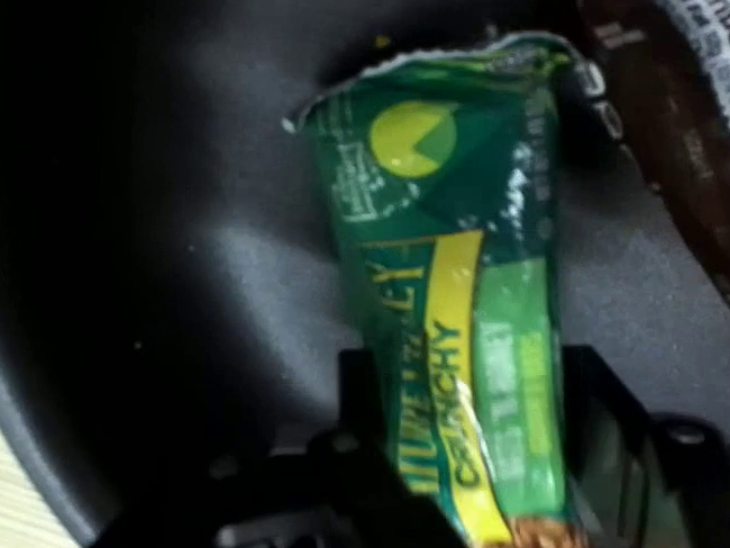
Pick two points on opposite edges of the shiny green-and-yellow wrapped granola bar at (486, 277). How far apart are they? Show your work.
Real size ≈ 8.8 cm
Opposite edges: (420, 52), (560, 525)
Size in the image = √((560 − 420)² + (525 − 52)²) = 493 px
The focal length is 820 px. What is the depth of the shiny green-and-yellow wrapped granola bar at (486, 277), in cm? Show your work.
Distance = focal length × real size / size in the image = 820 × 8.8 / 493 = 14.6 cm
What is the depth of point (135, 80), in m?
0.154
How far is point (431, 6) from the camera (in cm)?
15.0
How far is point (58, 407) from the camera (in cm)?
14.1
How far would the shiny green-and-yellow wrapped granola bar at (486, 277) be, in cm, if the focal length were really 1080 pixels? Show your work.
Distance = focal length × real size / size in the image = 1080 × 8.8 / 493 = 19.3 cm
